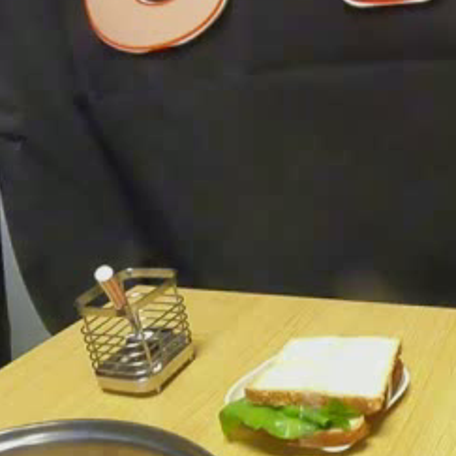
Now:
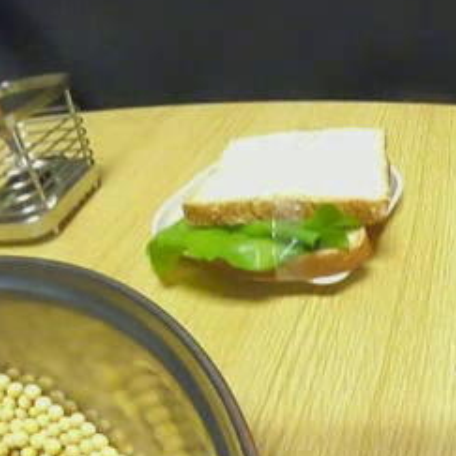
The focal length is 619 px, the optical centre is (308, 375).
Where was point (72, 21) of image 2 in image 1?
[184, 201]
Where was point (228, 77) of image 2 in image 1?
[308, 265]
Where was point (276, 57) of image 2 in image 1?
[347, 251]
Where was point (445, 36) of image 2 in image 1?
out of view
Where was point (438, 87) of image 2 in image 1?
out of view
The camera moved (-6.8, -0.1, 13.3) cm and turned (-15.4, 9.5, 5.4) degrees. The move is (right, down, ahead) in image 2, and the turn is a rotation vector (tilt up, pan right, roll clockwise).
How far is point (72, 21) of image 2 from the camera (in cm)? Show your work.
Match in image 1: (184, 201)
Lens distortion: too large to triangulate
Depth ≈ 56.0 cm
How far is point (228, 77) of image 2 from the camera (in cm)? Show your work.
Match in image 1: (308, 265)
Lens distortion: too large to triangulate
Depth ≈ 61.3 cm
